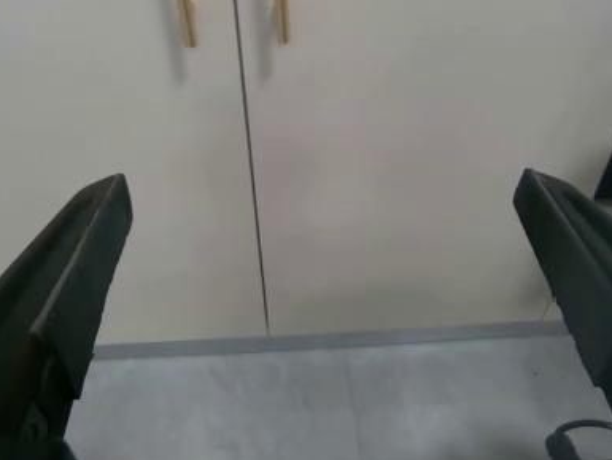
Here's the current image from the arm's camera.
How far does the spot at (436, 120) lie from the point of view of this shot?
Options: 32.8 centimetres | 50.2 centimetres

50.2 centimetres

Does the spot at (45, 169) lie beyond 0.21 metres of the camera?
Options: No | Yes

Yes

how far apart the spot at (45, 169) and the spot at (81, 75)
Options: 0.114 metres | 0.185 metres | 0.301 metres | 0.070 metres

0.114 metres

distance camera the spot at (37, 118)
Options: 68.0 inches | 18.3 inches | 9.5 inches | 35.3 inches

18.3 inches

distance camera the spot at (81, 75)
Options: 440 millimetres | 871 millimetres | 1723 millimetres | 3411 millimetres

440 millimetres

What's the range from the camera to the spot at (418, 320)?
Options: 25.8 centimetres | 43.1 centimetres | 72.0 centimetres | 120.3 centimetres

72.0 centimetres

